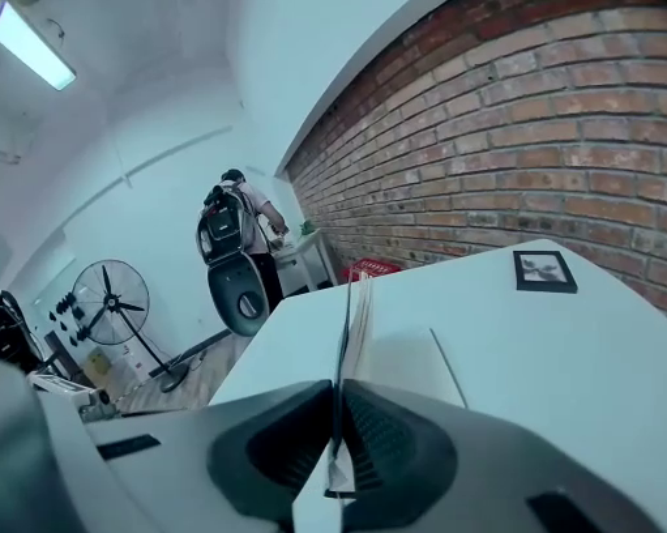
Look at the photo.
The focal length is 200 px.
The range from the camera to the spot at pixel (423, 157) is 63.1 cm.
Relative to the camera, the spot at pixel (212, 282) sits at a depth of 104.1 cm.
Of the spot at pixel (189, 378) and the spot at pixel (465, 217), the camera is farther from the spot at pixel (189, 378).
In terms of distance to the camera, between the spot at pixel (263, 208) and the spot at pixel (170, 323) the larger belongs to the spot at pixel (170, 323).
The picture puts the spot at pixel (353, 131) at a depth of 88.1 cm.
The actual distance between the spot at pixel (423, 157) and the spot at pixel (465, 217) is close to 26.1 cm.
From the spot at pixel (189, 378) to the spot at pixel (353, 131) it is 248.8 cm.
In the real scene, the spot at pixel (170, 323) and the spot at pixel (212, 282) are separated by 150.2 cm, point to point.
